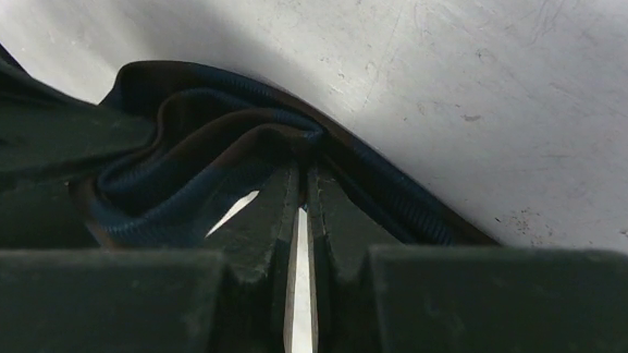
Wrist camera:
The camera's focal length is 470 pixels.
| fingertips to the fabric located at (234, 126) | 1.0 inches. |
